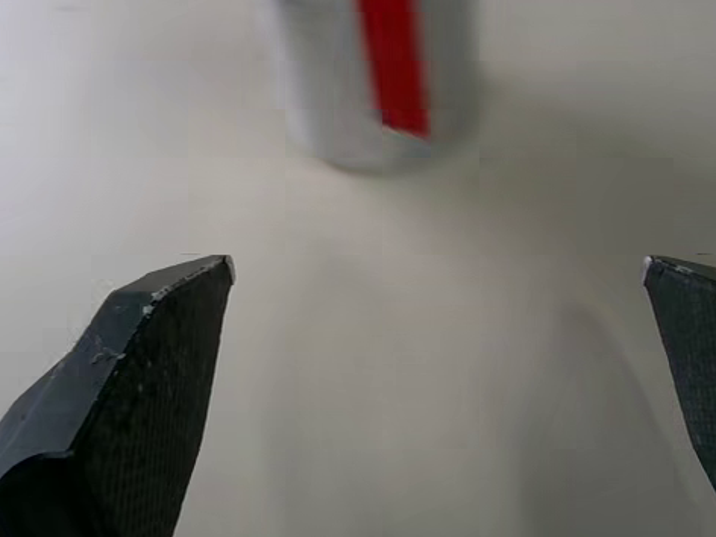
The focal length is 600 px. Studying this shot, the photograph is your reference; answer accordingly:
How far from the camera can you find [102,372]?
64 mm

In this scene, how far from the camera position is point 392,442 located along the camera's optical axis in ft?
0.352

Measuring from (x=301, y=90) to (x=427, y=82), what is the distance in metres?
0.028

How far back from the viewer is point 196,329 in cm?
8.7

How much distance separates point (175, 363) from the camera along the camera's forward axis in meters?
0.078

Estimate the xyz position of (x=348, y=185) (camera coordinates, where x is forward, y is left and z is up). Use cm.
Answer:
(14.3, 0.2, 2.0)

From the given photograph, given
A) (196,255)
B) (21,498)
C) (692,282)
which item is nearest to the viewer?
(21,498)

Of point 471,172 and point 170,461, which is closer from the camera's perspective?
point 170,461

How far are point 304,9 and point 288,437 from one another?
0.263ft

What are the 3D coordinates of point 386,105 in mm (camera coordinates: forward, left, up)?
(127, -6, 35)

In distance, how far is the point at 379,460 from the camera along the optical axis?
0.106m

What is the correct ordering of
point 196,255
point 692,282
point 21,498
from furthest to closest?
point 196,255 → point 692,282 → point 21,498

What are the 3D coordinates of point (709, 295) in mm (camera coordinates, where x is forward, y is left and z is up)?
(81, -48, -4)

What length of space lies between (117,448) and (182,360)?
0.018 meters

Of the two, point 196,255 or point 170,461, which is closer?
point 170,461

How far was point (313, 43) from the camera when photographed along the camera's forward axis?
0.392ft

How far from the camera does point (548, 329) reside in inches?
4.31

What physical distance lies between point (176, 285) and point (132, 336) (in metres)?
0.014

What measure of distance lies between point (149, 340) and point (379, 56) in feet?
0.248

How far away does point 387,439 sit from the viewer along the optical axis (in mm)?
108

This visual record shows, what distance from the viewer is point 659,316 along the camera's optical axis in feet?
0.310

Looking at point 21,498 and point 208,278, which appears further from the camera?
point 208,278
